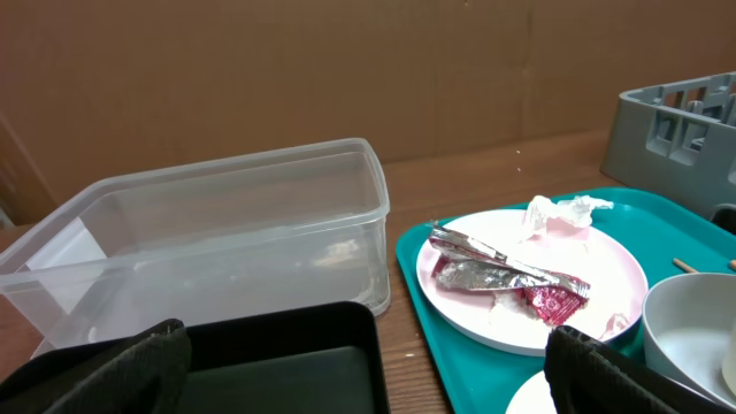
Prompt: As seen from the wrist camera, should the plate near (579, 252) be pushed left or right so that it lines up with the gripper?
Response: left

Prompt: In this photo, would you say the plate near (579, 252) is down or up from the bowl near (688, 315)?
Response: up

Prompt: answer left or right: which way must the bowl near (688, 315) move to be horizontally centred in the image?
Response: left

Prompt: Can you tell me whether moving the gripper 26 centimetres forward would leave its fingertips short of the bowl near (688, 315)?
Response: nope

